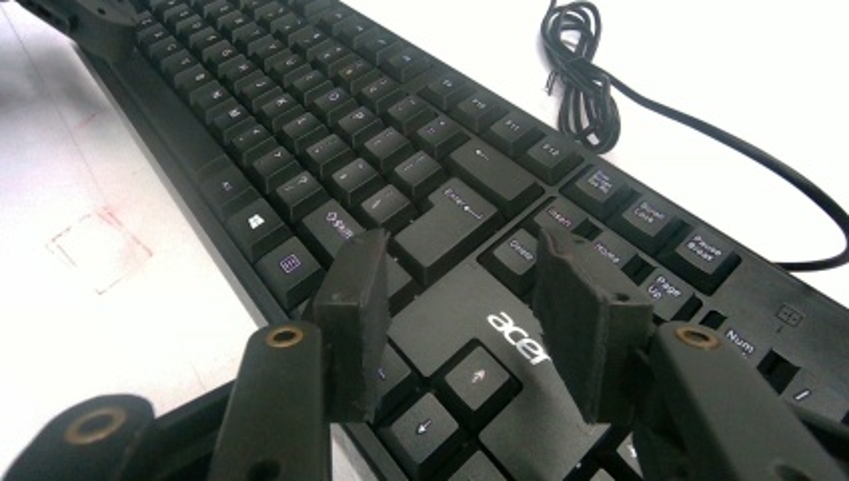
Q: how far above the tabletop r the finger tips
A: Around 41 millimetres
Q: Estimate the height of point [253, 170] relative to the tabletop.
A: Around 19 millimetres
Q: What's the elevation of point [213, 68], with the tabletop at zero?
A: Around 17 millimetres
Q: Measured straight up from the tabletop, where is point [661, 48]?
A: Around 0 millimetres
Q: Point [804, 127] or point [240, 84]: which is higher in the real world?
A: Point [240, 84]
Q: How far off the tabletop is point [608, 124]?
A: Around 20 millimetres
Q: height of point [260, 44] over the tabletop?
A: Around 20 millimetres
